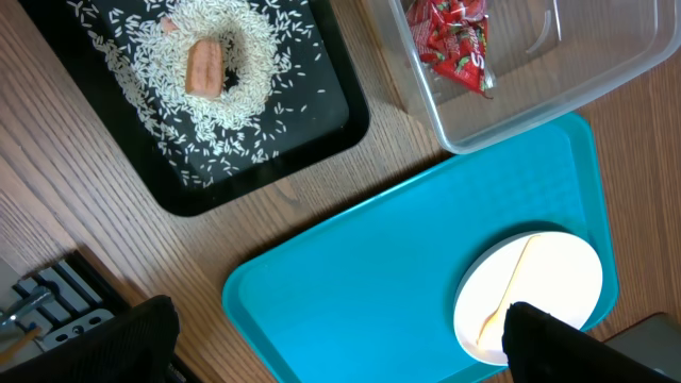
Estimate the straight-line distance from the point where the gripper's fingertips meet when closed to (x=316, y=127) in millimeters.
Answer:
236

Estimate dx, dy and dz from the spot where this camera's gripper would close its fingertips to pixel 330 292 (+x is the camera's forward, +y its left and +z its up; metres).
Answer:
(0.281, 0.012, -0.074)

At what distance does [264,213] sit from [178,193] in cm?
7.9

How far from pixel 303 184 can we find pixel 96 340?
0.880 feet

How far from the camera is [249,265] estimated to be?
34.0cm

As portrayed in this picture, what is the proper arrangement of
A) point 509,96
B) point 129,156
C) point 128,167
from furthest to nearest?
point 509,96, point 128,167, point 129,156

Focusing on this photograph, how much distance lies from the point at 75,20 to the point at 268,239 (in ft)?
0.77

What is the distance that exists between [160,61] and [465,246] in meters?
0.34

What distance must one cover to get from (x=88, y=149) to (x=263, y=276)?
7.62 inches

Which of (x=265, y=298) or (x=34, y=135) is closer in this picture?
(x=34, y=135)

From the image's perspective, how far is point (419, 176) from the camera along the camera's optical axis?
33.3cm

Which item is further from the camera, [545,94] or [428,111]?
[545,94]

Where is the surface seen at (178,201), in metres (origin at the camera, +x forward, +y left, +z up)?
(0.299, 0.142, -0.008)

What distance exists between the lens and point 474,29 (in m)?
0.25

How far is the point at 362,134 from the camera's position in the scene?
298 mm

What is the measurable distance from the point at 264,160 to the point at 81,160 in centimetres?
15.4

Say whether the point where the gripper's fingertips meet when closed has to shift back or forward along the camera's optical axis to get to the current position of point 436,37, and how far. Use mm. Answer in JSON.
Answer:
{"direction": "forward", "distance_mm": 154}

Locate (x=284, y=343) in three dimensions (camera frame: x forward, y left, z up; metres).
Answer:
(0.391, 0.065, -0.171)

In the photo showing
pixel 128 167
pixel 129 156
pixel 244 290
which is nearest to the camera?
pixel 129 156

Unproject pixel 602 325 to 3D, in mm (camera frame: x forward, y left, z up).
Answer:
(467, -356, -181)

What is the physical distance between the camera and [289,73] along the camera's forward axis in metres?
0.29

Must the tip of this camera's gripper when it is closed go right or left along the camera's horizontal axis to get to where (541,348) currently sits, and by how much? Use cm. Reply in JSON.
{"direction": "right", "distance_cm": 4.7}

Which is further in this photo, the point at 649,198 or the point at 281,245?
the point at 649,198

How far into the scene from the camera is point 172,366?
0.38 meters

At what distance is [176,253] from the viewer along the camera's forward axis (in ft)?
1.10

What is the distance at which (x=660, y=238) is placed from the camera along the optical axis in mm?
429

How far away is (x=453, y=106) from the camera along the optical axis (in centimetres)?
32.8
